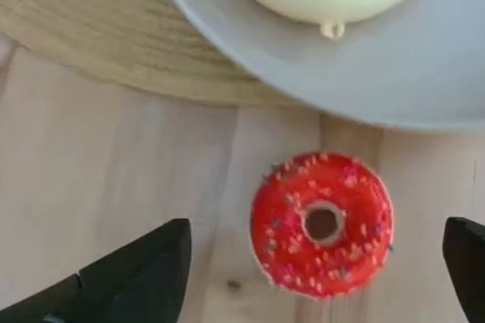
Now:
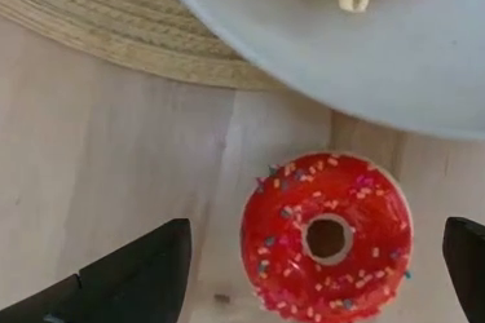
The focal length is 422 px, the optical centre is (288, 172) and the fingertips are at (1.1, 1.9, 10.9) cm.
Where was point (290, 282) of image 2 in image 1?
[294, 257]
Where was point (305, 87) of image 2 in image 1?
[301, 93]
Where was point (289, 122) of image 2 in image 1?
[284, 131]
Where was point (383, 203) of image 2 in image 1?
[366, 188]
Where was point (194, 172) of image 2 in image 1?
[206, 177]
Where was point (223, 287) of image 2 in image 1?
[234, 274]
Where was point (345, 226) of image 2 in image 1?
[337, 212]
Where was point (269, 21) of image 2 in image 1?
[266, 47]
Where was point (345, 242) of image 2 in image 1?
[338, 225]
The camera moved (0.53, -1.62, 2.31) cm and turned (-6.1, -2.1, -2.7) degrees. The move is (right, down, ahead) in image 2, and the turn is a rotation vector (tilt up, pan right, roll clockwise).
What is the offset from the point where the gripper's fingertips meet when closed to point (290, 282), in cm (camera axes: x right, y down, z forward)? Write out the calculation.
Same point in image 1: (294, 257)
Lens distortion: small
With the camera's turn undone = (294, 257) rotated by (6.1, 2.1, 2.7) degrees = (306, 212)
Disparity in y = 212 - 282 = -70 px
Pixels from centre = 212 - 172 = 40 px
Depth = (focal length * move down - pixels from centre * move ahead) / disparity = (422 * (-1.62) - 40 * 2.31) / (-70) = (-683.64 - 92.4) / (-70) = -776.04 / (-70) = 11.1 cm
Right of the camera = (x - centre x) * depth / focal length = (290 - 288) * 11.1 / 422 = 0.1 cm
Down from the camera = (y - centre y) * depth / focal length = (282 - 172) * 11.1 / 422 = 2.9 cm
Offset = (right, down, depth) - fingertips = (0.1, 2.9, 11.1) - (1.1, 1.9, 10.9) = (-1.0, 1.0, 0.2) cm
Between the fingers? maybe
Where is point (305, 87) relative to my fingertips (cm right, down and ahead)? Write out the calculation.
Same point in image 1: (301, 93)
Lens distortion: small
With the camera's turn undone = (301, 93) rotated by (6.1, 2.1, 2.7) degrees = (322, 46)
Disparity in y = 46 - 87 = -41 px
Pixels from centre = 46 - 172 = -126 px
Depth = (focal length * move down - pixels from centre * move ahead) / disparity = (422 * (-1.62) - (-126) * 2.31) / (-41) = (-683.64 - (-291.06)) / (-41) = -392.58 / (-41) = 9.6 cm
Right of the camera = (x - centre x) * depth / focal length = (305 - 288) * 9.6 / 422 = 0.4 cm
Down from the camera = (y - centre y) * depth / focal length = (87 - 172) * 9.6 / 422 = -1.9 cm
Offset = (right, down, depth) - fingertips = (0.4, -1.9, 9.6) - (1.1, 1.9, 10.9) = (-0.7, -3.8, -1.3) cm
Between the fingers? no
